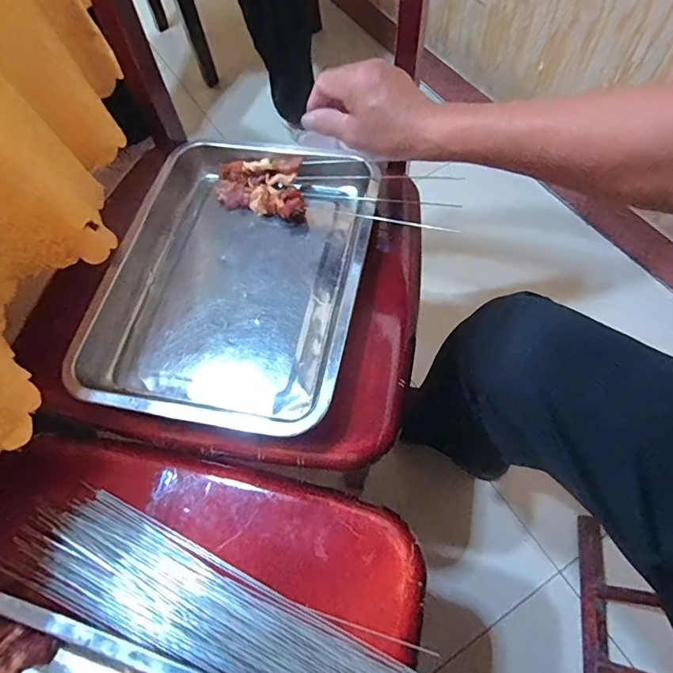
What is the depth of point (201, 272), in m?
0.486
